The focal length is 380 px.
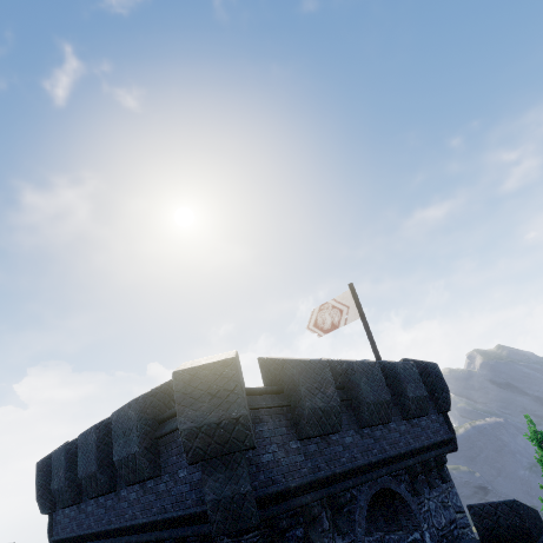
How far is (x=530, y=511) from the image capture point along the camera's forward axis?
32.3 feet

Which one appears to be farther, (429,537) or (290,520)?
(429,537)

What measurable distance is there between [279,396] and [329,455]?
6.22 ft

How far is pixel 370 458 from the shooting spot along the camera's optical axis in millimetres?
9793

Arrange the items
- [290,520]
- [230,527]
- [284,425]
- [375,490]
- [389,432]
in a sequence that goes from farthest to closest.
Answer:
[389,432] → [375,490] → [284,425] → [290,520] → [230,527]

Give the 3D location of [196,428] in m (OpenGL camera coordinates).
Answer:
(-1.47, -3.15, -7.07)

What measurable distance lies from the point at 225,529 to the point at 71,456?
24.6 feet

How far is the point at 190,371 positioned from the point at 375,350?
32.4 ft

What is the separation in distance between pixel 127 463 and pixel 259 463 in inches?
134

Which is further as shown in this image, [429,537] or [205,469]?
[429,537]

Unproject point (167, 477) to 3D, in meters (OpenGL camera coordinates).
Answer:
(-2.32, -4.72, -8.02)

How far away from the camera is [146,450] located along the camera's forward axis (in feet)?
27.1

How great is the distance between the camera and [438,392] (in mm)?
14090

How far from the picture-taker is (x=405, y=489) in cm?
1097

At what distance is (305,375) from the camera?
9010mm

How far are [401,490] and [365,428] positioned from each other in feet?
7.56

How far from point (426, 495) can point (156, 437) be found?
8809mm

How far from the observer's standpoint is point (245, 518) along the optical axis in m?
6.66

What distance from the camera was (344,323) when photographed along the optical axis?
16.7 meters

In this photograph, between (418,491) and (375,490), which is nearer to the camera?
(375,490)

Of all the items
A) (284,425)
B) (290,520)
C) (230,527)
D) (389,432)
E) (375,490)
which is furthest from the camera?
(389,432)

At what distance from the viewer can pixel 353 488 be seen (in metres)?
9.55

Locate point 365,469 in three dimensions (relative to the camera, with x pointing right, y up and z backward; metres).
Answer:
(2.46, -5.32, -9.57)
